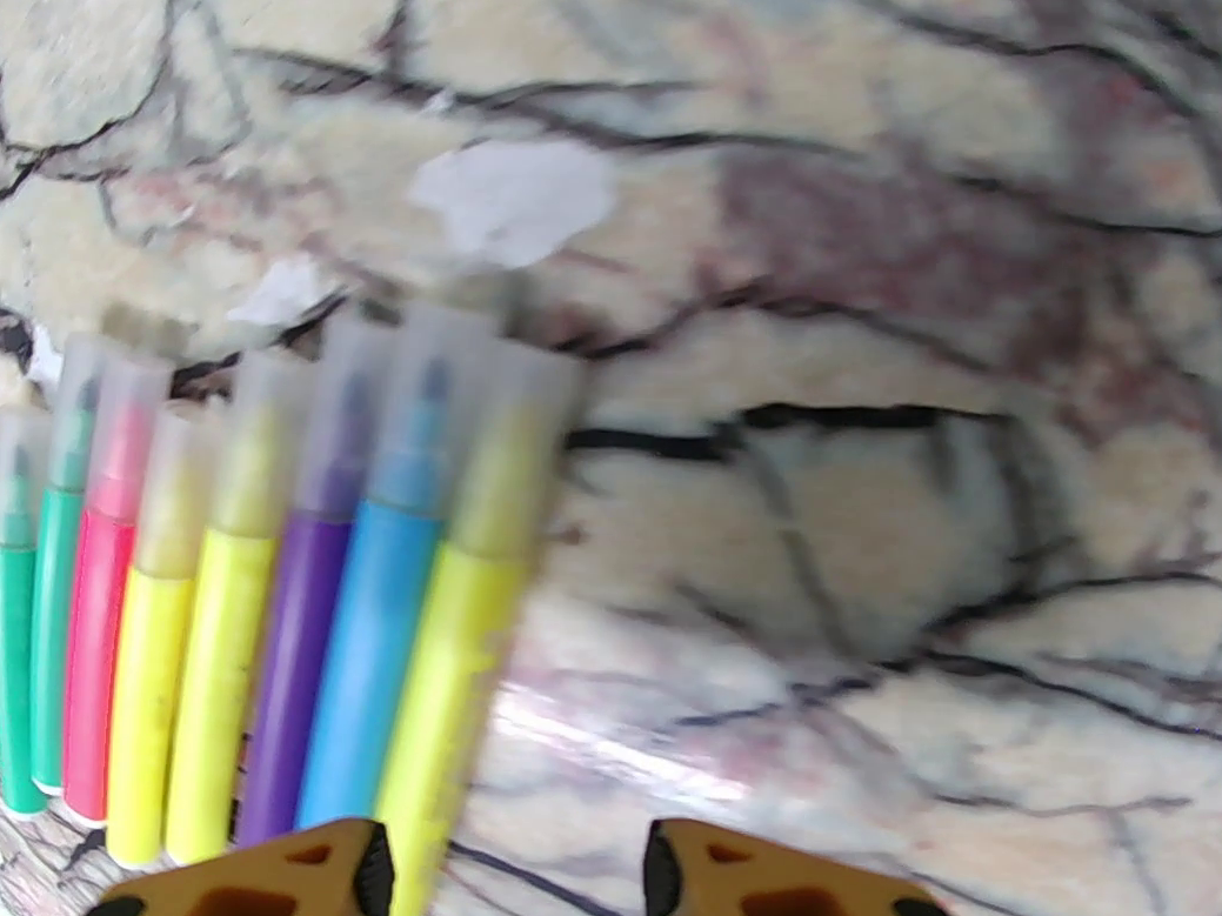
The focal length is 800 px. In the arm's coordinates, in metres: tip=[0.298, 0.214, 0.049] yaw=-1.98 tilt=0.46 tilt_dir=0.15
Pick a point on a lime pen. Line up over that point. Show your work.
Lime pen: pixel (260, 439)
Going straight down, the gripper lands at: (606, 647)
Error right in the picture ≈ -0.064 m
Error up in the picture ≈ 0.038 m
Picture right, in the arm's axes = (cos(yaw), sin(yaw)) = (cos(-1.98), sin(-1.98)) = (-0.398, -0.917)
Picture up, in the arm's axes = (-sin(yaw), cos(yaw)) = (0.917, -0.398)
Move = error right * picture right + error up * picture up = -0.064 * (-0.398, -0.917) + 0.038 * (0.917, -0.398) = (0.060, 0.044) m
Target = tip + move = (0.298, 0.214) + (0.060, 0.044) = (0.358, 0.258) m
Distance to move = sqrt(0.060^2 + 0.044^2) = 0.074 m
Lined up before the move (within 0.02 m)? 0.074 >= 0.02, so no
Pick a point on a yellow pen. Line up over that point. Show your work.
Yellow pen: pixel (485, 560)
Going straight down, the gripper lands at: (606, 647)
Error right in the picture ≈ -0.019 m
Error up in the picture ≈ 0.019 m
Picture right, in the arm's axes = (cos(yaw), sin(yaw)) = (cos(-1.98), sin(-1.98)) = (-0.398, -0.917)
Picture up, in the arm's axes = (-sin(yaw), cos(yaw)) = (0.917, -0.398)
Move = error right * picture right + error up * picture up = -0.019 * (-0.398, -0.917) + 0.019 * (0.917, -0.398) = (0.025, 0.010) m
Target = tip + move = (0.298, 0.214) + (0.025, 0.010) = (0.323, 0.224) m
Distance to move = sqrt(0.025^2 + 0.010^2) = 0.027 m
Lined up before the move (within 0.02 m)? 0.027 >= 0.02, so no
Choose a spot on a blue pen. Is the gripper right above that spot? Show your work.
Blue pen: pixel (442, 350)
Going straight down, the gripper lands at: (606, 647)
Error right in the picture ≈ -0.027 m
Error up in the picture ≈ 0.054 m
Picture right, in the arm's axes = (cos(yaw), sin(yaw)) = (cos(-1.98), sin(-1.98)) = (-0.398, -0.917)
Picture up, in the arm's axes = (-sin(yaw), cos(yaw)) = (0.917, -0.398)
Move = error right * picture right + error up * picture up = -0.027 * (-0.398, -0.917) + 0.054 * (0.917, -0.398) = (0.060, 0.003) m
Target = tip + move = (0.298, 0.214) + (0.060, 0.003) = (0.358, 0.217) m
Distance to move = sqrt(0.060^2 + 0.003^2) = 0.060 m
Lined up (within 0.02 m)? 0.060 >= 0.02, so no
